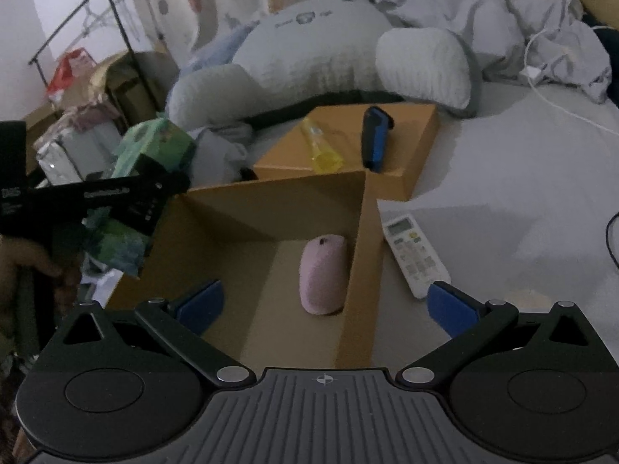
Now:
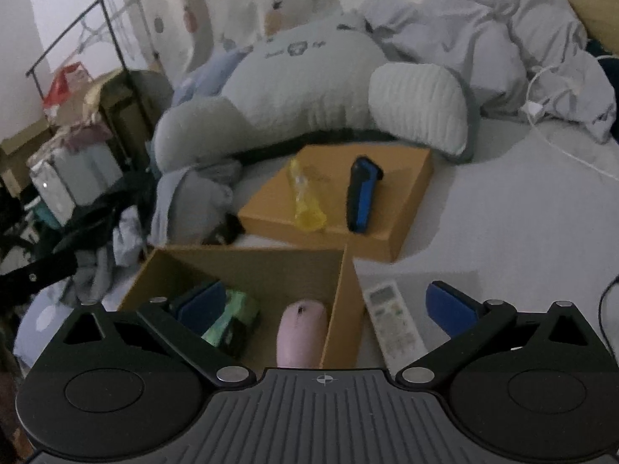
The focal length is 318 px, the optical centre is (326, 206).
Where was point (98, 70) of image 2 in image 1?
[102, 54]
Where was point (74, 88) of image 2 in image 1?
[78, 73]
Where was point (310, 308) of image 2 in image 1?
[331, 240]
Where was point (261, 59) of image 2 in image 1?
[271, 28]
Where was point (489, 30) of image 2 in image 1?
[488, 1]
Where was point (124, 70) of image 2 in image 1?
[130, 51]
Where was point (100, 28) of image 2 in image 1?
[104, 13]
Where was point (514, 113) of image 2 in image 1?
[514, 77]
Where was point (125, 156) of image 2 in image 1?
hidden
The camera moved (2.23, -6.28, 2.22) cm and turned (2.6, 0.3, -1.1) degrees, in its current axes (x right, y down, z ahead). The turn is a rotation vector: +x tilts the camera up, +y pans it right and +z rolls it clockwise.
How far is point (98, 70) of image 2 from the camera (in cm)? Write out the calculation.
Match in image 1: (102, 54)
Lens distortion: too large to triangulate
Estimated depth ≈ 143.4 cm
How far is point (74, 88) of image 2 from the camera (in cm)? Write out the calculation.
Match in image 1: (78, 73)
Lens distortion: too large to triangulate
Estimated depth ≈ 137.4 cm
